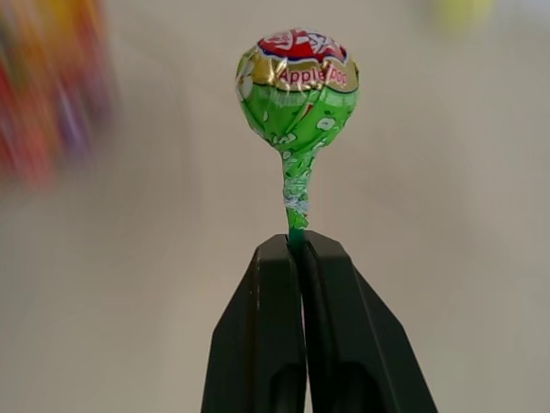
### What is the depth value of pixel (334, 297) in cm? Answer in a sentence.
It's roughly 6.7 cm from the lens.

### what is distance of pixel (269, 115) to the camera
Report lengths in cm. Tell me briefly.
Maybe 9.8 cm.

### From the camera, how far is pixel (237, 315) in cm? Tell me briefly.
Approximately 6.7 cm.

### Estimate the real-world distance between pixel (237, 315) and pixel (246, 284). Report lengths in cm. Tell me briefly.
Around 0.8 cm, point to point.

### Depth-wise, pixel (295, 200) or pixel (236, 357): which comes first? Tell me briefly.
Should be pixel (236, 357).

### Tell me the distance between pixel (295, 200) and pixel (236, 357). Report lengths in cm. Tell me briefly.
5.1 cm

